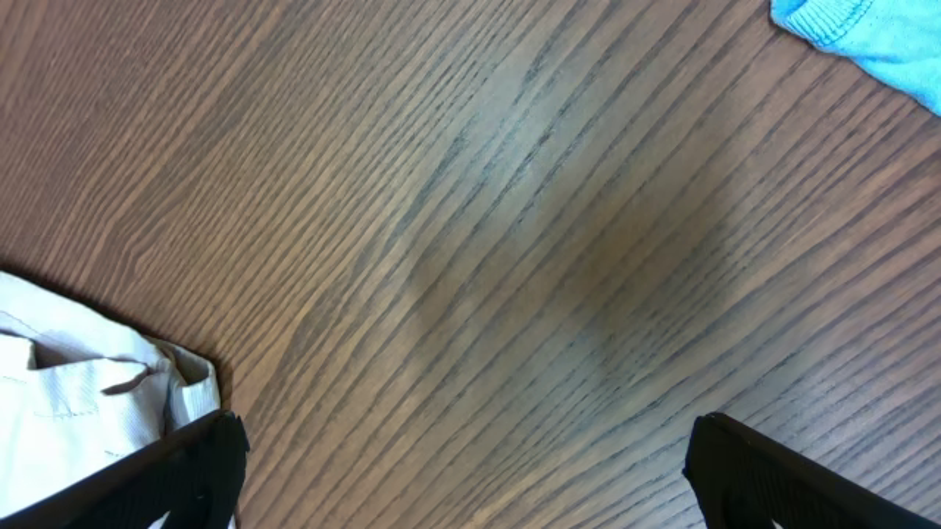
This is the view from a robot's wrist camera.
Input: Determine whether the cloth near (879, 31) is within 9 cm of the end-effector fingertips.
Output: Nope.
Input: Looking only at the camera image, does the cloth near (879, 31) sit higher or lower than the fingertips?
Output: Higher.
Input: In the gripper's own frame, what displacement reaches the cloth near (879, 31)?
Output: Right by 13.5 cm, up by 7.6 cm, forward by 10.1 cm.
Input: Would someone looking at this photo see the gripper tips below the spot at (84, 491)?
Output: Nope.
